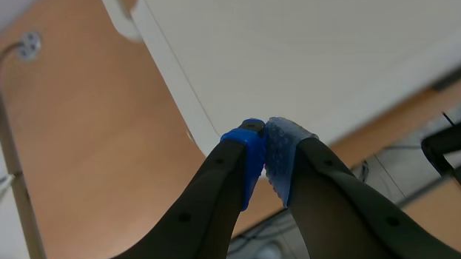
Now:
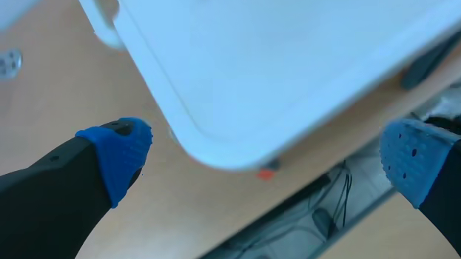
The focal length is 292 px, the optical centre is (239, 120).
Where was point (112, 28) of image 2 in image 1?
[130, 19]
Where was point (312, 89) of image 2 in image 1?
[342, 99]
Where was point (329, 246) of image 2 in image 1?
hidden
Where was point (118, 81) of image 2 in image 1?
[135, 67]
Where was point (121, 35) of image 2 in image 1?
[140, 29]
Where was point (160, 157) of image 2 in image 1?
[177, 147]
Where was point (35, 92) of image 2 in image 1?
[54, 76]
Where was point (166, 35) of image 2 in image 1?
[187, 31]
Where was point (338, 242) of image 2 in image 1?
hidden
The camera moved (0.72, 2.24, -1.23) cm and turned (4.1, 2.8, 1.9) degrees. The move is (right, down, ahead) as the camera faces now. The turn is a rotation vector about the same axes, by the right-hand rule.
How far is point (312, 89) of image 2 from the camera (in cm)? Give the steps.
In image 1: (342, 99)
Lens distortion: small
Corrected for the turn = (342, 99) rotated by (-4.1, -2.8, -1.9) degrees = (326, 117)
Parallax in y = 117 - 89 = 28 px
Pixels from centre = 117 - 120 = -3 px
Depth = (focal length * move down - pixels from centre * move ahead) / parallax = (292 * 2.24 - (-3) * (-1.23)) / 28 = (654.08 - 3.69) / 28 = 650.39 / 28 = 23.2 cm
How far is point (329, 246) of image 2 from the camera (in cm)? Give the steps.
In image 1: hidden, so can't triangulate
Estimated depth ≈ 40.0 cm
